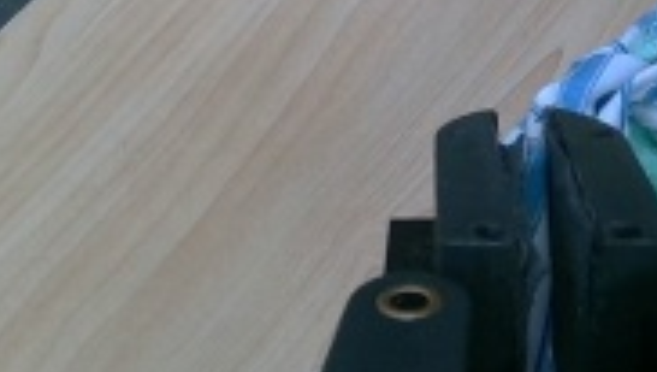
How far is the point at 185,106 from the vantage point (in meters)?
0.288

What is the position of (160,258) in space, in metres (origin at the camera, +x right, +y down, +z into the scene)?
(-0.054, 0.023, 0.268)

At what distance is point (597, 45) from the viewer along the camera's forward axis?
0.255m

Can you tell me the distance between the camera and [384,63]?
27.4 centimetres

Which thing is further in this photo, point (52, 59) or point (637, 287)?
point (52, 59)

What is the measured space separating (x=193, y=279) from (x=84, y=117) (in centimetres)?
7.9

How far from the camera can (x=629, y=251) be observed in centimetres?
7.1

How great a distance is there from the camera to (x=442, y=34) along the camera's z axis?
27.2 centimetres

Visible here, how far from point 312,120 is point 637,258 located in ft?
0.677

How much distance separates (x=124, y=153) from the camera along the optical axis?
0.940ft

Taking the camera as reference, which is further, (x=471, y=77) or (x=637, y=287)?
(x=471, y=77)

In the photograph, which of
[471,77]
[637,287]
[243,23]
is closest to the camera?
[637,287]

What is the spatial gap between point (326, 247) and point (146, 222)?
64 millimetres

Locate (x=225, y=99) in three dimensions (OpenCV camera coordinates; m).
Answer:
(-0.035, -0.031, 0.284)

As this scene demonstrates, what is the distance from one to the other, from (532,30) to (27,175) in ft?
0.608

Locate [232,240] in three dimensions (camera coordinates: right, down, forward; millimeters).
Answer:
(-30, 17, 264)

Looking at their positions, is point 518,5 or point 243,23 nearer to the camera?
point 518,5

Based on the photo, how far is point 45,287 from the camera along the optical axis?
0.275m

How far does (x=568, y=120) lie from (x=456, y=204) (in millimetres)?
20

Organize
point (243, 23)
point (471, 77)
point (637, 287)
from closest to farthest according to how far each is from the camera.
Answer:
point (637, 287) < point (471, 77) < point (243, 23)

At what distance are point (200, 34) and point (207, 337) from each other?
0.113 m

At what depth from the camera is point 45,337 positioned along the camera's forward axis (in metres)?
0.268

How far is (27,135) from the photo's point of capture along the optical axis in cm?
29.9
